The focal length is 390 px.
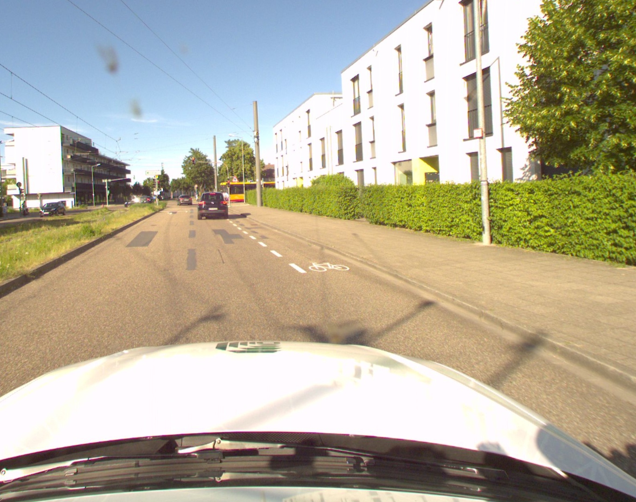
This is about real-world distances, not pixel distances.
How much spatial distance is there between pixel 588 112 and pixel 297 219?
12.4 meters

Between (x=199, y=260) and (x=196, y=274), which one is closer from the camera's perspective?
(x=196, y=274)

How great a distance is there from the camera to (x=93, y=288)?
5984 millimetres

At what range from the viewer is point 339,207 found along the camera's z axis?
18.3 m

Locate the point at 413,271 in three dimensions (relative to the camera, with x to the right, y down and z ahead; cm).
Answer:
(153, 31, 720)

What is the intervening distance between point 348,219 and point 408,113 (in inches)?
237

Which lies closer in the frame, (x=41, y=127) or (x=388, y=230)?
(x=388, y=230)

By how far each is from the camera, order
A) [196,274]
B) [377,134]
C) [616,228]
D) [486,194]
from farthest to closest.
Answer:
[377,134] → [486,194] → [616,228] → [196,274]

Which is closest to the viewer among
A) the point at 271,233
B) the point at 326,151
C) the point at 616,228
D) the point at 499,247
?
the point at 616,228

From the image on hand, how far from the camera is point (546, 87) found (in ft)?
29.6

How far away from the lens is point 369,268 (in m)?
8.17

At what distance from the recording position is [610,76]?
24.4 ft

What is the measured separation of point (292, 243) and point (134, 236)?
6.12 m

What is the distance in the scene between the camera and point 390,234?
12.0 m

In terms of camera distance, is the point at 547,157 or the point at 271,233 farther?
the point at 271,233

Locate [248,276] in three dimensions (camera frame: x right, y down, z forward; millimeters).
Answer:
(-1309, 459, 7170)

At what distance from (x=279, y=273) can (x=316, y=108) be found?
2645 centimetres

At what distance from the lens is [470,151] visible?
15877 millimetres

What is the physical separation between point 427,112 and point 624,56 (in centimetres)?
1123

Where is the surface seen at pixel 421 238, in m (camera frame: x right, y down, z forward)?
(2.53, -0.37, 10.90)

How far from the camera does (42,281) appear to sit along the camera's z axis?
6.45 metres

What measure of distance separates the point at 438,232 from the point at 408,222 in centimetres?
141

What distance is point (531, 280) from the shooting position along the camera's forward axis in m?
6.46
